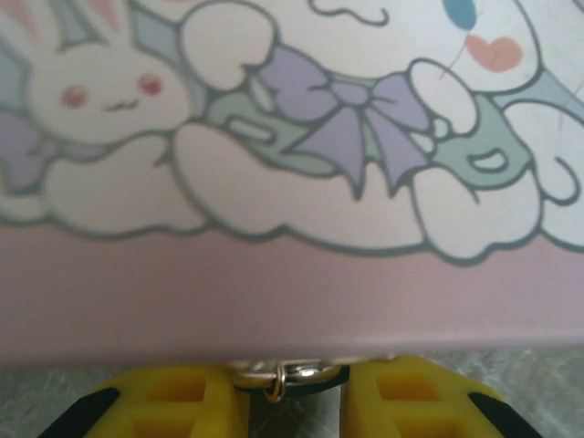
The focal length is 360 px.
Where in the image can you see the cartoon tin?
(274, 292)

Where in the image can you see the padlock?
(315,371)

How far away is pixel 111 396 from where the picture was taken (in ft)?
0.204

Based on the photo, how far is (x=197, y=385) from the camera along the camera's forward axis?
0.072 m

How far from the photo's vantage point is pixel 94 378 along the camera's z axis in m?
0.093

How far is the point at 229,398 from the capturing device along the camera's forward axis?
0.212 ft

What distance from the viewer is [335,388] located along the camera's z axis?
0.108 m

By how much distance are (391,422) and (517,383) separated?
0.098 meters

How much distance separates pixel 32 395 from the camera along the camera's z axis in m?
0.088

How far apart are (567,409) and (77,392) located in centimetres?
16.0

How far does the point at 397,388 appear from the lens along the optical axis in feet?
0.236

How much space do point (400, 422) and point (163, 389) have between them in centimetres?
4.5

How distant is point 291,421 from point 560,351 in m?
0.106

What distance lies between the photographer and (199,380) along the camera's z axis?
0.234 feet

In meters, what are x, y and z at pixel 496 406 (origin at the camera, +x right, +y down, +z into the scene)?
(0.035, 0.031, 0.059)

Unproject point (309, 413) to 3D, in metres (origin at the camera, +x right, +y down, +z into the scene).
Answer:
(0.007, 0.057, 0.104)
